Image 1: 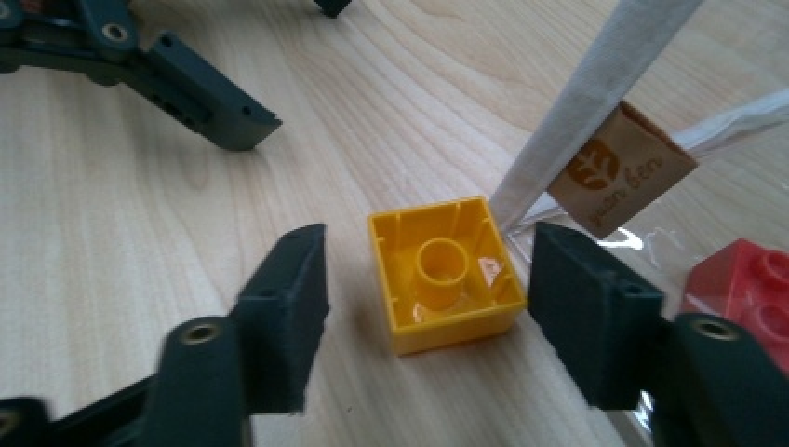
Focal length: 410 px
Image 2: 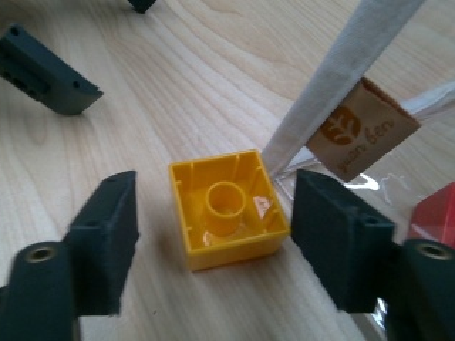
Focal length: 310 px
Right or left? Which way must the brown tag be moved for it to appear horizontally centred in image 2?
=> left
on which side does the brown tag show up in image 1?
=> right
